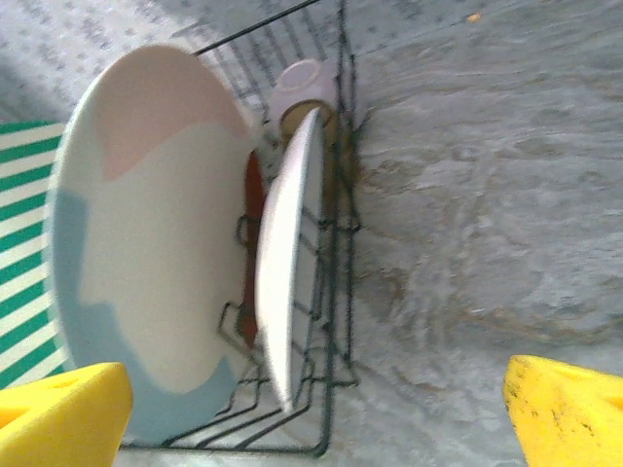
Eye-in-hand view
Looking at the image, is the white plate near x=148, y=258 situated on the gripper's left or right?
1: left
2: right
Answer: 1
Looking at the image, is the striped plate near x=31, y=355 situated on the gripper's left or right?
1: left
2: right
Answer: 1
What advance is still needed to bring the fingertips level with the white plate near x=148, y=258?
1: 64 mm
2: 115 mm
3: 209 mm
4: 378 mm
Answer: 2
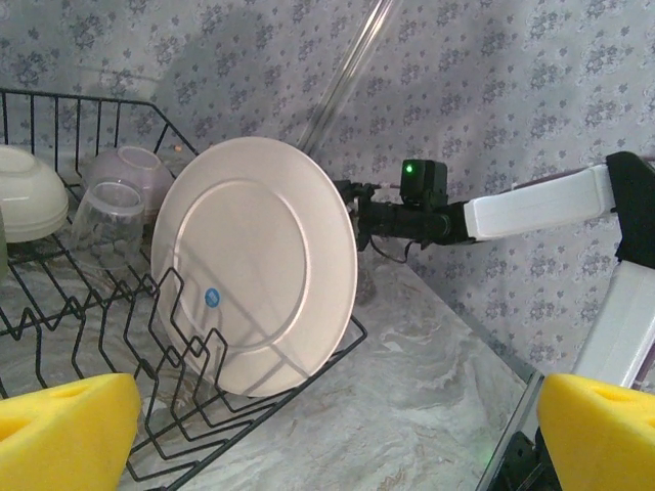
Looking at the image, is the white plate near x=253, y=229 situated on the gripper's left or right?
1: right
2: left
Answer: 2
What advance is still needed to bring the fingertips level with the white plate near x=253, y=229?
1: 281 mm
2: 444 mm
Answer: 1
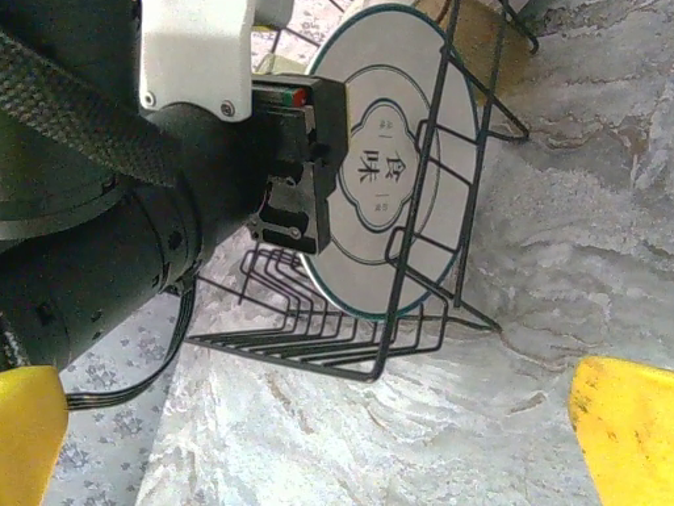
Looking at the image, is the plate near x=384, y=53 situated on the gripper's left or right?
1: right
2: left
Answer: 1
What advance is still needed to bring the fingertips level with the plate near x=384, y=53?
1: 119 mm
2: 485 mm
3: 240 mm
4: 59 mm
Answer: 3
